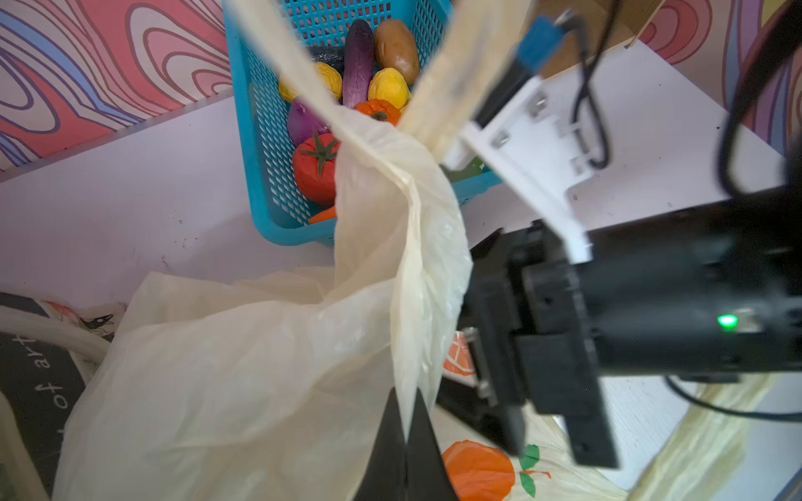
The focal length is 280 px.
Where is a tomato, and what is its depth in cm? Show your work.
Pixel: (315, 153)
Opposite edges: (311, 200), (317, 135)
Apparent size = √((317 − 311)² + (200 − 135)²) = 65 px
Actual size ≈ 6.9 cm
Distance = focal length × actual size / apparent size = 280 × 6.9 / 65 = 29.7 cm
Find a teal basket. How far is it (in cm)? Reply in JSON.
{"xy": [282, 211], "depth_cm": 26.5}
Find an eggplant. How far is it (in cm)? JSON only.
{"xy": [357, 75], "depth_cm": 38.3}
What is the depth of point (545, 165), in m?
0.109
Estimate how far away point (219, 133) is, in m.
0.398
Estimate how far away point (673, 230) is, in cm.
9.9
